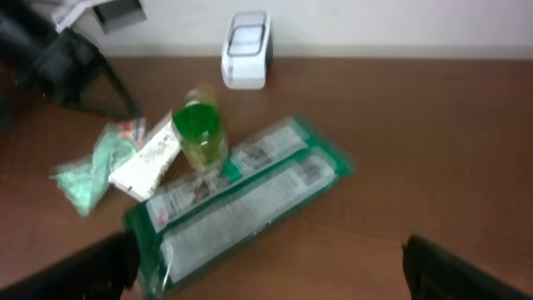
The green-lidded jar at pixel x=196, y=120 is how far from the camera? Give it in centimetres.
37.2 cm
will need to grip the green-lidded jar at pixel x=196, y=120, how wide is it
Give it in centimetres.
5.9 cm
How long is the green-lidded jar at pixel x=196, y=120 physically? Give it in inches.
3.8 in
